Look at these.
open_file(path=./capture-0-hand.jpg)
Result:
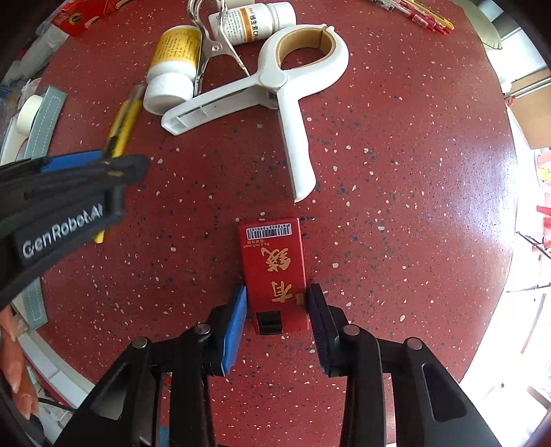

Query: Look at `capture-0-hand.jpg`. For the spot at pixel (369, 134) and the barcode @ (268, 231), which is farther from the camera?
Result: The spot at pixel (369, 134)
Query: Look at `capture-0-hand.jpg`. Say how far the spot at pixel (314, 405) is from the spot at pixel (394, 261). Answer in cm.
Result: 16 centimeters
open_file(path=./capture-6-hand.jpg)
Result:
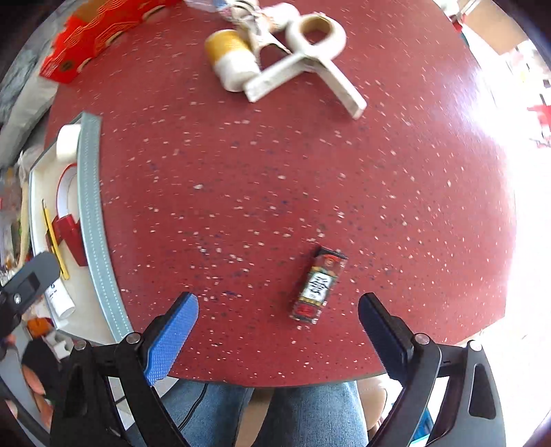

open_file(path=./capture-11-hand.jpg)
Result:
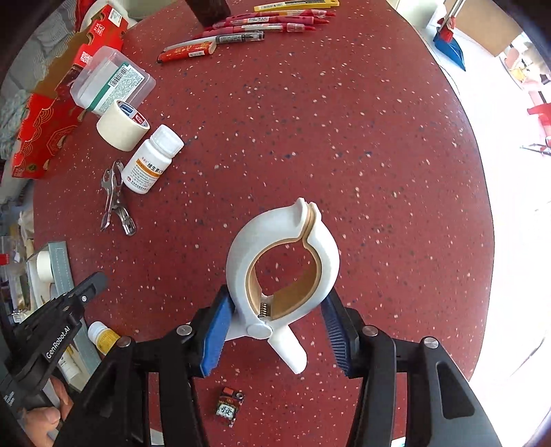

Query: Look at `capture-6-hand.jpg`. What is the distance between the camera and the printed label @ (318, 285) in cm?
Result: 18 centimeters
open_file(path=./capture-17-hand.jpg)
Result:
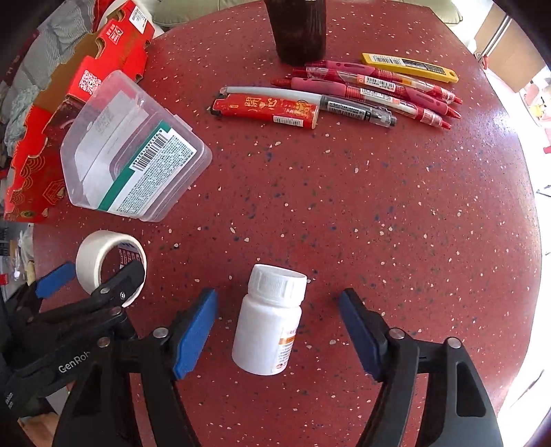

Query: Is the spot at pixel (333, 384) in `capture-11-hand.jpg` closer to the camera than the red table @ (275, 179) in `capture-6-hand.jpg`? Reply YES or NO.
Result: NO
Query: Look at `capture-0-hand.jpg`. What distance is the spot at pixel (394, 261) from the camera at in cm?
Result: 15 centimeters
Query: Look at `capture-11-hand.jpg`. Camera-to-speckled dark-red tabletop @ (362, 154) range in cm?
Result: 18 centimeters
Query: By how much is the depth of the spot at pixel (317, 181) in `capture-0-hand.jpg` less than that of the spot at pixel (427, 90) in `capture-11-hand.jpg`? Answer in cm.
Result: 2 centimeters
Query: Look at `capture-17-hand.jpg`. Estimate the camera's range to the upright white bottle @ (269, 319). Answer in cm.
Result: 10 centimeters
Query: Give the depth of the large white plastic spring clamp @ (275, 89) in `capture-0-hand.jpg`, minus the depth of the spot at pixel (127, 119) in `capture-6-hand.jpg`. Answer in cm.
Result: -6 centimeters
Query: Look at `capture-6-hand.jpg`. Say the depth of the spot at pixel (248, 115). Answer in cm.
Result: 16 centimeters
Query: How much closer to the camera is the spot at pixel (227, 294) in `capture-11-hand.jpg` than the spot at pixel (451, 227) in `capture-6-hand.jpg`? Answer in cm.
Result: 8 centimeters
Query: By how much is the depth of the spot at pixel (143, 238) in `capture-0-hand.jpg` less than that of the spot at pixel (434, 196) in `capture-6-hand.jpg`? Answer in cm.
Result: 4 centimeters
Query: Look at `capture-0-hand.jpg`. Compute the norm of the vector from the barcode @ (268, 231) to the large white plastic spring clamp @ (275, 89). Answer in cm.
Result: 9 centimeters
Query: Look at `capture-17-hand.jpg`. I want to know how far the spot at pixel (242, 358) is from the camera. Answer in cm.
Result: 11 centimeters
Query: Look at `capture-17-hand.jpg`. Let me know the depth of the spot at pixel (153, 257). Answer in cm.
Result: 15 centimeters
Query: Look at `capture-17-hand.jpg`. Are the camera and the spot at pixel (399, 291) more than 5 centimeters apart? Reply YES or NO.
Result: YES
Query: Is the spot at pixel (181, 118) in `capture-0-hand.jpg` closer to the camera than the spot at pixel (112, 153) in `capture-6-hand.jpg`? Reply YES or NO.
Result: YES
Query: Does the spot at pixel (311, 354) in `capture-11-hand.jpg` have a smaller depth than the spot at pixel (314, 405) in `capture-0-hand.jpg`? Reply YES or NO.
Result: NO
